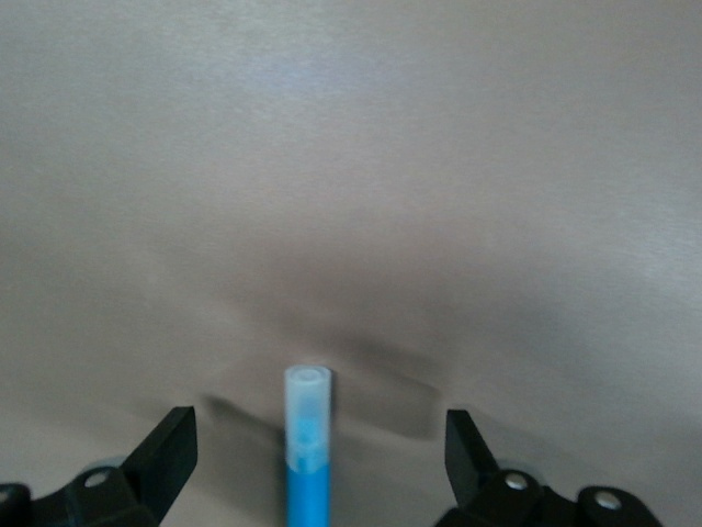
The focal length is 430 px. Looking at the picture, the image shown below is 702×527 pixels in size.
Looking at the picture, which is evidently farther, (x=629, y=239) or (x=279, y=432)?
(x=279, y=432)

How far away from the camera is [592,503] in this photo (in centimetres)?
9.5

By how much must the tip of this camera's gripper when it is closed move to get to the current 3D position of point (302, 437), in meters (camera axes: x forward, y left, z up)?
(-0.014, 0.007, -0.001)

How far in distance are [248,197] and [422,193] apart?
58 millimetres

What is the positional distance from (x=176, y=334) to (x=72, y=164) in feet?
0.22

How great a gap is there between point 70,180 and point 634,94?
18.6 cm

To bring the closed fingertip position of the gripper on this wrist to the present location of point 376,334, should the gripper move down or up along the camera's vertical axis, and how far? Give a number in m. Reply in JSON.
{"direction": "up", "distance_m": 0.036}

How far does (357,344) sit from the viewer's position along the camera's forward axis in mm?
150

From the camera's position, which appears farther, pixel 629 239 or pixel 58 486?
pixel 58 486

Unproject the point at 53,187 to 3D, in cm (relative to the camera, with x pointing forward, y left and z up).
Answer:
(14.5, 10.4, 2.7)

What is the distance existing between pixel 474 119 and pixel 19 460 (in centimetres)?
21.4

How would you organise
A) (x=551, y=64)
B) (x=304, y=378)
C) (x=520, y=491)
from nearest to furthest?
(x=520, y=491)
(x=551, y=64)
(x=304, y=378)

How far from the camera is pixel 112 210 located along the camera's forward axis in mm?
146

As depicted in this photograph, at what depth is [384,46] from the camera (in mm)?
131

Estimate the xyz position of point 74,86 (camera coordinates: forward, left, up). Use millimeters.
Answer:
(138, 92, 59)

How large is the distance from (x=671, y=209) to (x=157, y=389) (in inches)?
7.42

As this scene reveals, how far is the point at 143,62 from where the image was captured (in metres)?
0.14

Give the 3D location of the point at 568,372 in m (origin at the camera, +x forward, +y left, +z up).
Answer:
(0.148, -0.075, -0.038)

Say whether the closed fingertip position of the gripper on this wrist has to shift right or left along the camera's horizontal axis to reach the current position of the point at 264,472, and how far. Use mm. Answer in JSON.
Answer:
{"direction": "left", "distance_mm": 23}

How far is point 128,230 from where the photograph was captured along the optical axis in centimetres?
14.7

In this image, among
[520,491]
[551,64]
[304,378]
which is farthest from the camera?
[304,378]

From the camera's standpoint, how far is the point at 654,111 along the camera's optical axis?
13.0cm

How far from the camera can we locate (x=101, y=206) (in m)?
0.14

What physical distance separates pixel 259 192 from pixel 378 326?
0.201 ft

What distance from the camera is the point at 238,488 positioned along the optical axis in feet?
0.54

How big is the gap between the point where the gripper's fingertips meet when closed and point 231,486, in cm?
4.6

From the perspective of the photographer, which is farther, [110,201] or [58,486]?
[58,486]
